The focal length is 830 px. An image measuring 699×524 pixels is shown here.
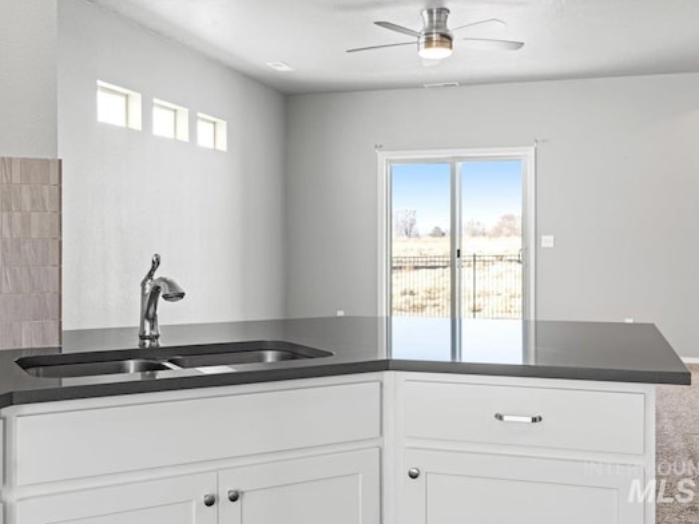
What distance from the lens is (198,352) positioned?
2.23 m

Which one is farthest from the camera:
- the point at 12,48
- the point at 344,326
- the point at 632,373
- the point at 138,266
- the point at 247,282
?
the point at 247,282

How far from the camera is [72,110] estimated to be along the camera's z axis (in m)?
5.18

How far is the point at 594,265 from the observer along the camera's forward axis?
810 cm

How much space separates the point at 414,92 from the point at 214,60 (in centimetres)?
235

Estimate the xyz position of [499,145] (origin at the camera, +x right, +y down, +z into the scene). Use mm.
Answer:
(1492, -1167, 8301)

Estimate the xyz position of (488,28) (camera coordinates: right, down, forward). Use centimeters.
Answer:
(102, -172, 612)

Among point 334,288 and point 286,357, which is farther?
point 334,288

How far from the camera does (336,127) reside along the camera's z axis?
8789 millimetres

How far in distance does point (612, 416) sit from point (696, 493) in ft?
8.06

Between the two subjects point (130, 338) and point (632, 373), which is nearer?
point (632, 373)

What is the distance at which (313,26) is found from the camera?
595 centimetres

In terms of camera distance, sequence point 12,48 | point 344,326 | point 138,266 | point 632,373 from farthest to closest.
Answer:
point 138,266, point 344,326, point 12,48, point 632,373

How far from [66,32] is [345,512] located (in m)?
4.12

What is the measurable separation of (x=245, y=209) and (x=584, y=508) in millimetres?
6262

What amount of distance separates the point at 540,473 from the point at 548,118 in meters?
6.73

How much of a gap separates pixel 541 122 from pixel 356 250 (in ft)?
7.50

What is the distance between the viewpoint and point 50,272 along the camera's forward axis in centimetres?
222

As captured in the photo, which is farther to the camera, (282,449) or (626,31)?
(626,31)

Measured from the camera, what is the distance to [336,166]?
8.81m

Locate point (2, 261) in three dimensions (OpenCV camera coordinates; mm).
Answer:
(-917, -2, 2151)

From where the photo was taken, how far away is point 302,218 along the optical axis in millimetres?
8915

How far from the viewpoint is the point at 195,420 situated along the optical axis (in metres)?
1.77
